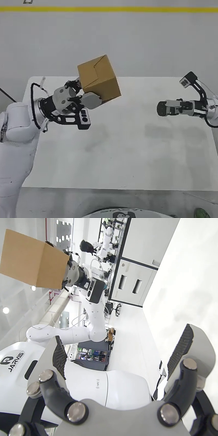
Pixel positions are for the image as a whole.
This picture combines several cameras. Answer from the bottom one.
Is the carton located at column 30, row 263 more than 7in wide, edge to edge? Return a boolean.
false
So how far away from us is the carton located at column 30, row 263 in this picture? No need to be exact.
The carton located at column 30, row 263 sits about 22cm away.
